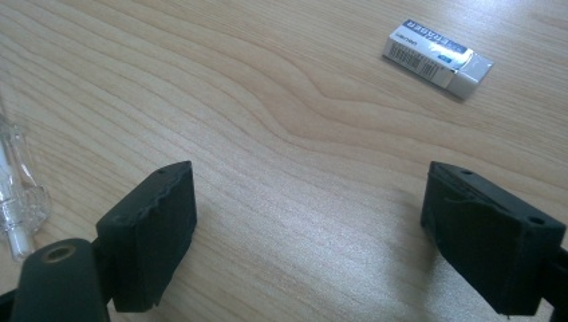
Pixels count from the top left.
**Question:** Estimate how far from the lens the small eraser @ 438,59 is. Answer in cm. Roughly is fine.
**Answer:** 12 cm

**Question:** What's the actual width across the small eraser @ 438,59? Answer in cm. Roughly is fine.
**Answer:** 2 cm

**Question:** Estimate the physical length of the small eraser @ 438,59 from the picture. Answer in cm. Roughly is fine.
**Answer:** 4 cm

